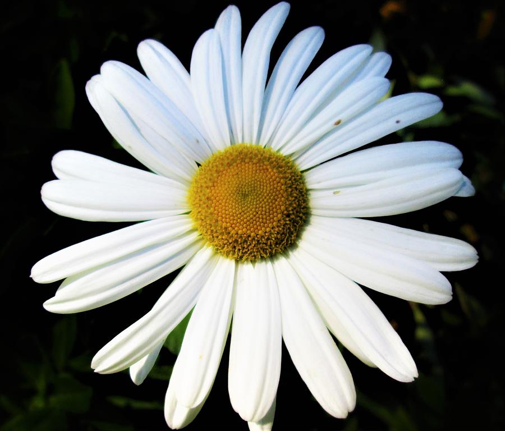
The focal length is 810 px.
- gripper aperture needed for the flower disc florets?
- 2.0 cm
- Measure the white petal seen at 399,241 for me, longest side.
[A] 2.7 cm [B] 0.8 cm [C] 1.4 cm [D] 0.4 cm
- A
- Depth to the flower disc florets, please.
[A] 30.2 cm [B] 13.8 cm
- B
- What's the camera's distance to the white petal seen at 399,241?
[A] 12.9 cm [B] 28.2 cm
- A
